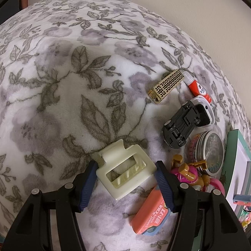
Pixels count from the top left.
Quick check: how far is the floral blanket at (48, 96) from the spot at (168, 94)?
About 16.7cm
Please tell me the depth of the floral blanket at (48, 96) as seen from the camera.
About 11.9cm
How far is the spot at (168, 94) from me, looking through this camera?
About 16.9cm
So how far away from us is the spot at (81, 156) in this picture?
About 11.6cm
What's the depth of the spot at (130, 163) in this frame?
About 12.6cm
Estimate the distance between the camera and the spot at (207, 102).
About 17.0cm
Checking: how far is the spot at (163, 54) from my camera right now?
About 19.3cm
